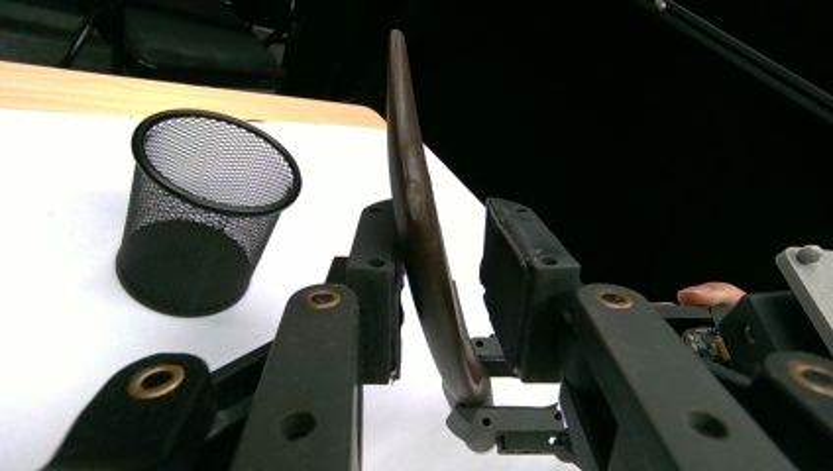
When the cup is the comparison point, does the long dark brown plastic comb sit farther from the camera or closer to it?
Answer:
closer
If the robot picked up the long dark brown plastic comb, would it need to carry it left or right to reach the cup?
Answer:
left
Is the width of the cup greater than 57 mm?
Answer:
Yes.
